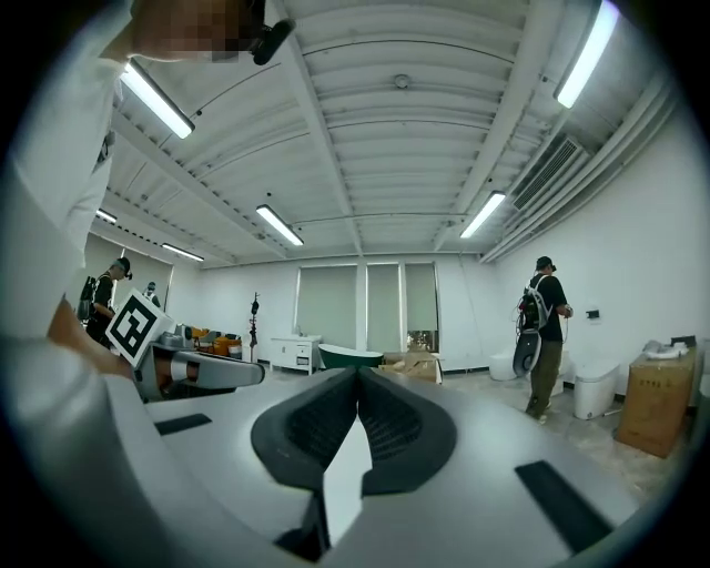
Depth of pixel (297, 280) minus depth of pixel (507, 354) (metres)? Roughly is fine.

1.8m

Given pixel (511, 266) and pixel (285, 367), return the one closer to the camera.

pixel (511, 266)

depth of pixel (246, 170)
Report lengths in metres. Roughly is fine.

1.6m

What's the depth of pixel (283, 323) in this frame (metres)? Roughly is fine.

3.9m

